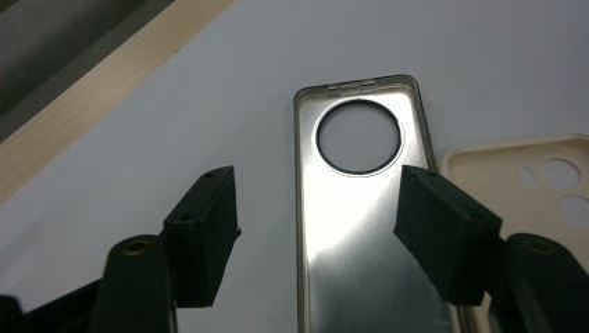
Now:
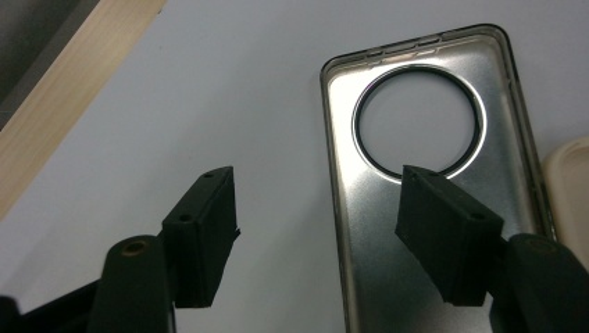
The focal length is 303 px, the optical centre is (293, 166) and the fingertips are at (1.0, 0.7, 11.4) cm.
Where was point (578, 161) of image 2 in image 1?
[459, 165]
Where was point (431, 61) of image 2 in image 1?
[371, 97]
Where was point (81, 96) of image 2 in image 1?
[88, 115]
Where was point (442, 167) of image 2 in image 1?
[374, 168]
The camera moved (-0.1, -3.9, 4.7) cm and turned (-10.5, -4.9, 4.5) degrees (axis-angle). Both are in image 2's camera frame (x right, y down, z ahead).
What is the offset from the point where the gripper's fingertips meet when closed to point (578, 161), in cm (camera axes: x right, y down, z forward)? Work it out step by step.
Same point in image 1: (459, 165)
Lens distortion: small
With the camera's turn undone = (459, 165) rotated by (10.5, 4.9, -4.5) degrees = (496, 92)
Shift in x = 496 - 578 = -82 px
Pixels from centre = 496 - 293 = 203 px
Depth = (focal length × move right - pixels from centre × move ahead) / shift = (303 × (-0.1) - 203 × 4.7) / (-82) = (-30.3 - 954.1) / (-82) = -984.4 / (-82) = 12.0 cm
Right of the camera = (x - centre x) × depth / focal length = (578 - 293) × 12.0 / 303 = 11.3 cm
Down from the camera = (y - centre y) × depth / focal length = (161 - 166) × 12.0 / 303 = -0.2 cm
Offset = (right, down, depth) - fingertips = (11.3, -0.2, 12.0) - (1.0, 0.7, 11.4) = (10.3, -0.9, 0.6) cm
Would closing now pinch that exact spot? no
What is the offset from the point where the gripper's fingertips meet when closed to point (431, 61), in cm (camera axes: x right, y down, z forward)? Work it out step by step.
Same point in image 1: (371, 97)
Lens distortion: small
With the camera's turn undone = (371, 97) rotated by (10.5, 4.9, -4.5) degrees = (397, 25)
Shift in y = 25 - 61 = -36 px
Pixels from centre = 25 - 166 = -141 px
Depth = (focal length × move down - pixels from centre × move ahead) / shift = (303 × (-3.9) - (-141) × 4.7) / (-36) = (-1181.7 - (-662.7)) / (-36) = -519 / (-36) = 14.4 cm
Right of the camera = (x - centre x) × depth / focal length = (431 - 293) × 14.4 / 303 = 6.6 cm
Down from the camera = (y - centre y) × depth / focal length = (61 - 166) × 14.4 / 303 = -5.0 cm
Offset = (right, down, depth) - fingertips = (6.6, -5.0, 14.4) - (1.0, 0.7, 11.4) = (5.6, -5.7, 3.0) cm
Would closing now pinch that exact spot? no
